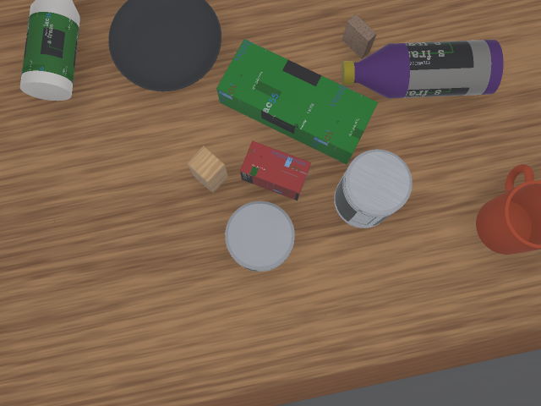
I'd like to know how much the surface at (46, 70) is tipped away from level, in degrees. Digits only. 20
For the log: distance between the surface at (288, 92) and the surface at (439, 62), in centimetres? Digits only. 19
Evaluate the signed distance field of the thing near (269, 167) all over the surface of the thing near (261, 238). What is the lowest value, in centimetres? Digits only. 2
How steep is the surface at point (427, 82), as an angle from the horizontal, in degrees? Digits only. 51
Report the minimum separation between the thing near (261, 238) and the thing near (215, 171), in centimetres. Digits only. 4
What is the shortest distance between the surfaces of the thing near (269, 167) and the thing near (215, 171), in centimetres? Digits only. 2
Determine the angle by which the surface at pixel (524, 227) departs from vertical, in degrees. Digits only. 90
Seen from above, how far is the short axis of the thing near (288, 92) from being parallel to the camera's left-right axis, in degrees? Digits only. 65
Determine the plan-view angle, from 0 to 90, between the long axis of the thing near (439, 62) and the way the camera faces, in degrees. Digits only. 86
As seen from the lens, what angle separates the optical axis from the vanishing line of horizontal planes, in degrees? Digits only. 79
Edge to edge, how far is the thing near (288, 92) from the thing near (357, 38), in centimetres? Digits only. 7
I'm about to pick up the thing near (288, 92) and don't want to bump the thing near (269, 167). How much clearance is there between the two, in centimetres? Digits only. 3
